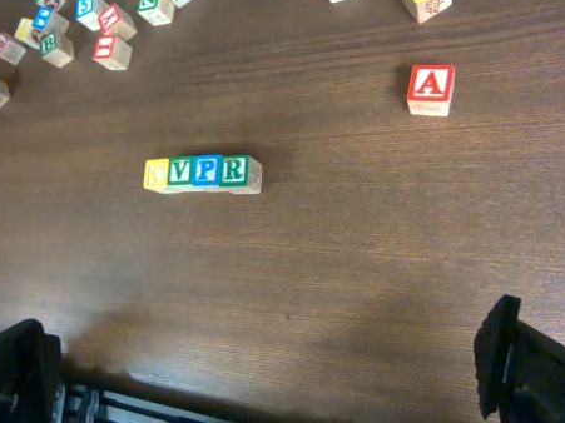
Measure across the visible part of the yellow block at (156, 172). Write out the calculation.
Real size ≈ 3.3 cm
Edges: (156, 159), (156, 190)
Apparent size = 190 − 159 = 31 px
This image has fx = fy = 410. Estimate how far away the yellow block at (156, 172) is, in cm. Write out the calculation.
Distance = focal length × real size / apparent size = 410 × 3.3 / 31 = 43.6 cm
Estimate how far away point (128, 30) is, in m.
0.513
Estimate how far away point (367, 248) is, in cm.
34.3
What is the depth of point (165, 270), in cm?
42.8
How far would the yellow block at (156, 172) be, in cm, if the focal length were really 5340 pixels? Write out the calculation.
Distance = focal length × real size / apparent size = 5340 × 3.3 / 31 = 568.5 cm
